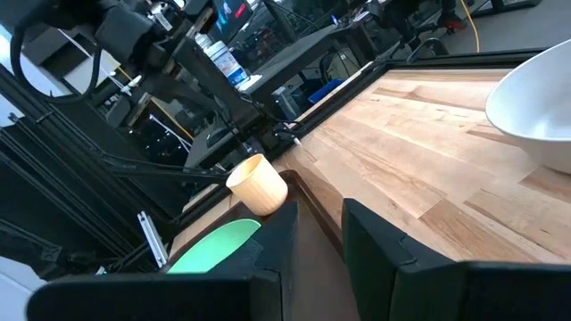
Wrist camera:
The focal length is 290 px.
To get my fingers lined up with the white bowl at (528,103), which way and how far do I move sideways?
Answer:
Right: 24.9 cm.
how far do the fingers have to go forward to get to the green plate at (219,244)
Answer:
33.4 cm.
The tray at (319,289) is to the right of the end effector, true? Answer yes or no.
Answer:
Yes.
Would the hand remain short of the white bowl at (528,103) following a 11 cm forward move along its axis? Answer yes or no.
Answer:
Yes.
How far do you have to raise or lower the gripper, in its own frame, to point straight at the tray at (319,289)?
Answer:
Down: 20.0 cm.
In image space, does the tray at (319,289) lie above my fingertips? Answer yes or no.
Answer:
No.
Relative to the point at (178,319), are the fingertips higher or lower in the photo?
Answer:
Higher.
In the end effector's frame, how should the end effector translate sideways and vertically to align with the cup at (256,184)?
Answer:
Left: 7.0 cm; down: 16.0 cm.
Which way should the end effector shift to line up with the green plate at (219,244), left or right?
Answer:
Left.
